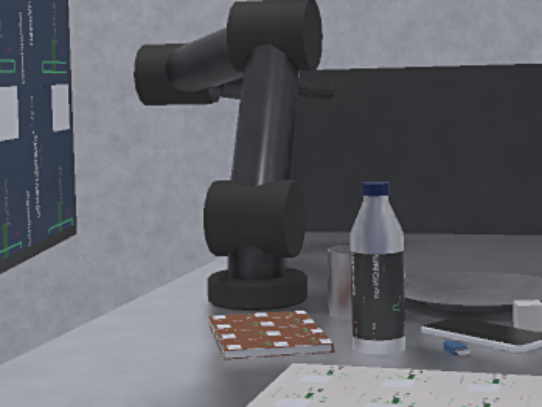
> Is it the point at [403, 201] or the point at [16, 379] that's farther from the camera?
point at [403, 201]
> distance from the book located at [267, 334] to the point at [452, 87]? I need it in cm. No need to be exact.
91
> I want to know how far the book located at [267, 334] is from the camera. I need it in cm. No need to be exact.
125
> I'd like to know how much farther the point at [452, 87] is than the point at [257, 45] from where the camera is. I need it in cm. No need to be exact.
50
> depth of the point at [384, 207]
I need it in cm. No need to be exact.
119
